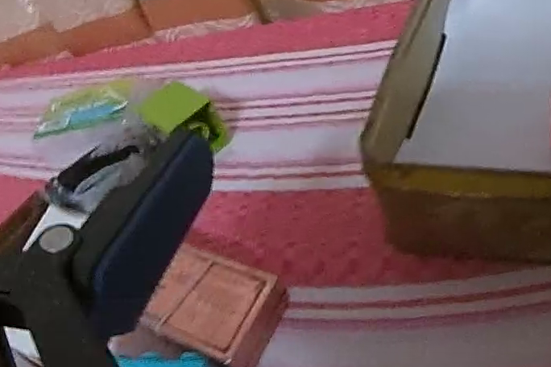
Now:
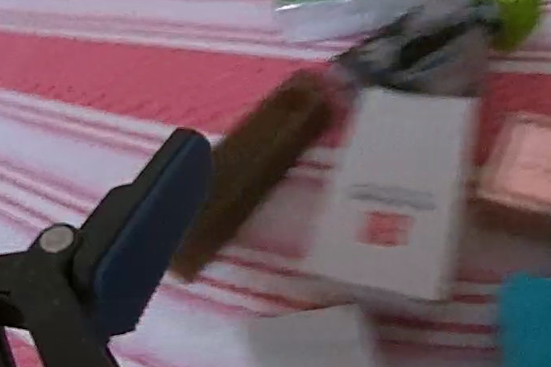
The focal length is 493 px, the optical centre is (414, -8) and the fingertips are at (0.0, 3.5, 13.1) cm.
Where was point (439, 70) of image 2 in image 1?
[89, 194]
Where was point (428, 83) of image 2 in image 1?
[84, 204]
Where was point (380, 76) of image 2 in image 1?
[61, 197]
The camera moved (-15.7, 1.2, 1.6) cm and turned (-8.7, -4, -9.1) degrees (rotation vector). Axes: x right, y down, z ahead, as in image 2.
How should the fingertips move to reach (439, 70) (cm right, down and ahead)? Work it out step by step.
Same point in image 1: (89, 194)
Lens distortion: too large to triangulate
Depth by eye ≈ 18.4 cm
Right of the camera = (x - centre x) * depth / focal length = (439 - 414) * 18.4 / 493 = 0.9 cm
Down from the camera = (y - centre y) * depth / focal length = (70 - (-8)) * 18.4 / 493 = 2.9 cm
From the fingertips = (right, down, depth) - fingertips = (0.9, 2.9, 18.4) - (0.0, 3.5, 13.1) = (0.9, -0.6, 5.3) cm
Is that point where the fingertips would close? no
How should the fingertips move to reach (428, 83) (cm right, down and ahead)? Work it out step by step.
Same point in image 1: (84, 204)
Lens distortion: too large to triangulate
Depth by eye ≈ 18.2 cm
Right of the camera = (x - centre x) * depth / focal length = (428 - 414) * 18.2 / 493 = 0.5 cm
Down from the camera = (y - centre y) * depth / focal length = (83 - (-8)) * 18.2 / 493 = 3.4 cm
From the fingertips = (right, down, depth) - fingertips = (0.5, 3.4, 18.2) - (0.0, 3.5, 13.1) = (0.5, -0.1, 5.1) cm
Is that point where the fingertips would close? no
